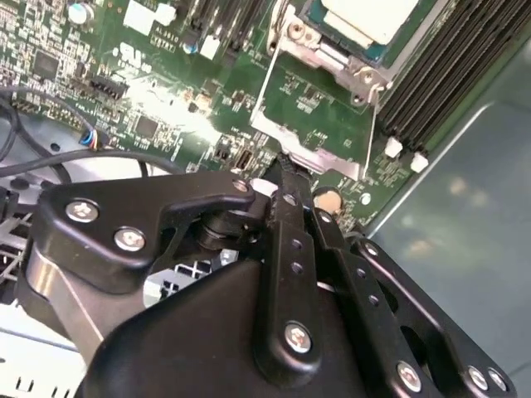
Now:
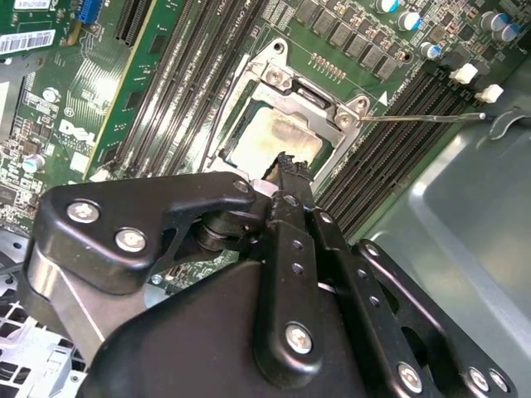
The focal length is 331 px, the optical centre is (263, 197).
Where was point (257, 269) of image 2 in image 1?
on the gripper
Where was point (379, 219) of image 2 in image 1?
[483, 92]
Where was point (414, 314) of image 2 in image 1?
on the gripper
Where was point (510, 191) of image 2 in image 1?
out of view
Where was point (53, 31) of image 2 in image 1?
out of view
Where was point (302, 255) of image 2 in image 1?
on the gripper
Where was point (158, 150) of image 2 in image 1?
out of view
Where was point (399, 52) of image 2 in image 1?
out of view
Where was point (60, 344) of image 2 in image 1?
hidden
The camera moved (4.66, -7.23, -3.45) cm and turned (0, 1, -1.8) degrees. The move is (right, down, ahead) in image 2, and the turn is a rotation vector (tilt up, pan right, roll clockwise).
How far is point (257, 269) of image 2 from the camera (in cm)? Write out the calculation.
Match in image 1: it moves with the camera, so can't triangulate
Estimated depth ≈ 8.5 cm
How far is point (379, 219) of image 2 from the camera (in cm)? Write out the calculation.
Match in image 1: (483, 92)
Lens distortion: small
Without the rotation = (483, 92) rotated by (0, -1, 1.8) degrees = (478, 100)
Parallax in y = 100 - 219 = -119 px
Pixels from centre = 100 - 197 = -97 px
Depth = (focal length * move down - pixels from centre * move ahead) / parallax = (331 * (-7.23) - (-97) * (-3.45)) / (-119) = (-2393.13 - 334.65) / (-119) = -2727.78 / (-119) = 22.9 cm
